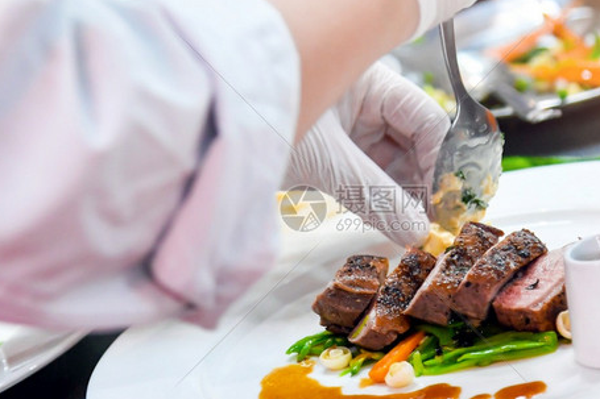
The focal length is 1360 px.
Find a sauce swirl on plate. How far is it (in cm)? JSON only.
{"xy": [317, 394], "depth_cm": 67.0}
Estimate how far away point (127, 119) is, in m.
0.444
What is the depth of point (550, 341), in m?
0.655
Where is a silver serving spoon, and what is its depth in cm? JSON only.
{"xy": [466, 149], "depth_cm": 68.0}
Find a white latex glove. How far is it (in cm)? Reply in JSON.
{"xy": [376, 153], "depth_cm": 64.1}
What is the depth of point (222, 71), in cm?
46.8
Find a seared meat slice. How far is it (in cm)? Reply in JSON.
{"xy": [451, 273], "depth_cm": 71.1}
